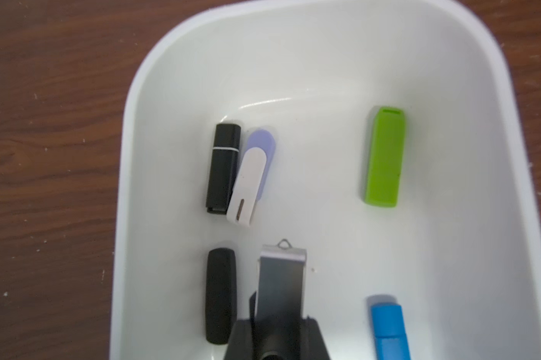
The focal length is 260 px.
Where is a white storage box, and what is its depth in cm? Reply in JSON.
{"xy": [292, 64], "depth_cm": 15.3}
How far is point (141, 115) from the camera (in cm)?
12.0
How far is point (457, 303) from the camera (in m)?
0.14
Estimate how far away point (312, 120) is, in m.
0.18
